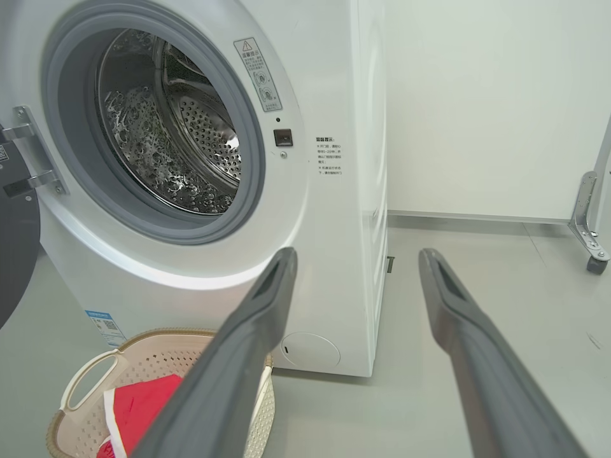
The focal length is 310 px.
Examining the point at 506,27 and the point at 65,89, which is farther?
the point at 506,27

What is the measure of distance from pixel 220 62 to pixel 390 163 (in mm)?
652

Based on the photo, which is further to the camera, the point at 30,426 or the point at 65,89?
the point at 30,426

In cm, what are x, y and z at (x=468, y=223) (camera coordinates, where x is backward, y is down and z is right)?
(-105.9, -2.4, 57.8)

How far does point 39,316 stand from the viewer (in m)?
0.903

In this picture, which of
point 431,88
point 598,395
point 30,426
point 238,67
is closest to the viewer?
point 238,67

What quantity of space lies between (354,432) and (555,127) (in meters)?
0.871

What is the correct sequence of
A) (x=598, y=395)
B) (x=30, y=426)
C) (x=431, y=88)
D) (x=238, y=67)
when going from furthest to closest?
(x=431, y=88) → (x=30, y=426) → (x=598, y=395) → (x=238, y=67)

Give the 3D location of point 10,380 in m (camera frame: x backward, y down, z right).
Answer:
(-0.707, 0.332, -0.649)

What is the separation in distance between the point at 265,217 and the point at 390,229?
2.354 ft

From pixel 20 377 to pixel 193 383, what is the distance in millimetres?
934

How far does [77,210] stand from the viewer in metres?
0.557

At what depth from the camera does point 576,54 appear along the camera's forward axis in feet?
2.166

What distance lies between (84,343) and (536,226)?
1368 mm

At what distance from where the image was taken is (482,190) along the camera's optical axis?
0.883 meters

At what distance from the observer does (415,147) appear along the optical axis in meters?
0.885

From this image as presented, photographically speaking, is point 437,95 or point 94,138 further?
point 437,95

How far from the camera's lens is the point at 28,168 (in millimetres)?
499

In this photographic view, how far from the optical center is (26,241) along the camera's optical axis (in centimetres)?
49.0

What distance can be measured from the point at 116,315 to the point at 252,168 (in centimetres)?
44.9

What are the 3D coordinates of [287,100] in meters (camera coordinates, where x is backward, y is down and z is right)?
(-0.371, -0.146, -0.020)

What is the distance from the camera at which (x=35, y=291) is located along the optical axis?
40.11 inches

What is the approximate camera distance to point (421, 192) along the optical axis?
0.944 meters
